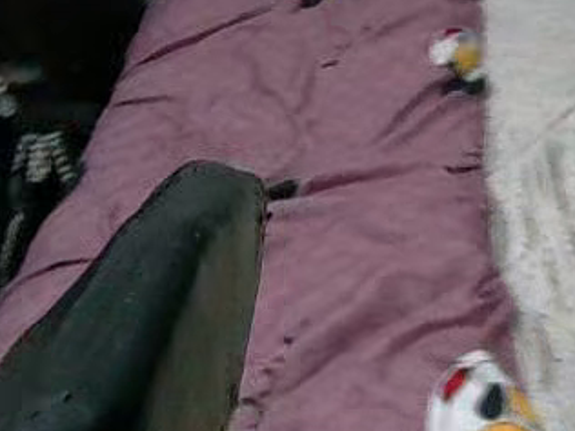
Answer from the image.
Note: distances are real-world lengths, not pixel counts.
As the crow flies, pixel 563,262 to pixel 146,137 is 0.482 m.
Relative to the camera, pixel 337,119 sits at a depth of 0.744 m.
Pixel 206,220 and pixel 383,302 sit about 0.458 m from each other.
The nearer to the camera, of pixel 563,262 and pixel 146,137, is pixel 563,262.
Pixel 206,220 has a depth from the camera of 0.081 m.
